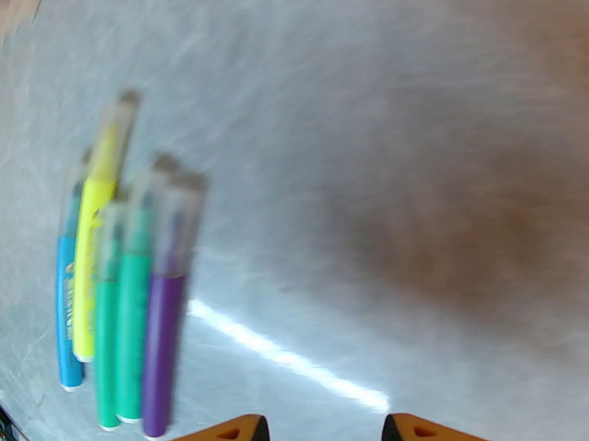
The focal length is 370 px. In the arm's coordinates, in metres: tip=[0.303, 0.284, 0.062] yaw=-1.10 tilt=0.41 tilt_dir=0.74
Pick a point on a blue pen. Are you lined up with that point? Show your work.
Blue pen: pixel (69, 365)
Where the gripper would land: (337, 344)
Offset right in the picture ~ -0.150 m
Offset up in the picture ~ -0.029 m
Picture right, in the arm's axes = (cos(yaw), sin(yaw)) = (cos(-1.10), sin(-1.10)) = (0.454, -0.891)
Picture up, in the arm's axes = (-sin(yaw), cos(yaw)) = (0.891, 0.454)
Move = offset right * picture right + offset up * picture up = -0.150 * (0.454, -0.891) + (-0.029) * (0.891, 0.454) = (-0.094, 0.120) m
Goal = tip + move = (0.303, 0.284) + (-0.094, 0.120) = (0.209, 0.404) m
Distance to move = sqrt((-0.094)**2 + 0.120**2) = 0.152 m
Lined up (within 0.02 m)? 0.152 >= 0.02, so no
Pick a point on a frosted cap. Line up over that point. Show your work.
Frosted cap: pixel (180, 206)
Where the gripper would land: (337, 344)
Offset right in the picture ~ -0.065 m
Offset up in the picture ~ 0.057 m
Picture right, in the arm's axes = (cos(yaw), sin(yaw)) = (cos(-1.10), sin(-1.10)) = (0.454, -0.891)
Picture up, in the arm's axes = (-sin(yaw), cos(yaw)) = (0.891, 0.454)
Move = offset right * picture right + offset up * picture up = -0.065 * (0.454, -0.891) + 0.057 * (0.891, 0.454) = (0.021, 0.084) m
Goal = tip + move = (0.303, 0.284) + (0.021, 0.084) = (0.324, 0.368) m
Distance to move = sqrt(0.021**2 + 0.084**2) = 0.087 m
Already lined up (within 0.02 m)? 0.087 >= 0.02, so no
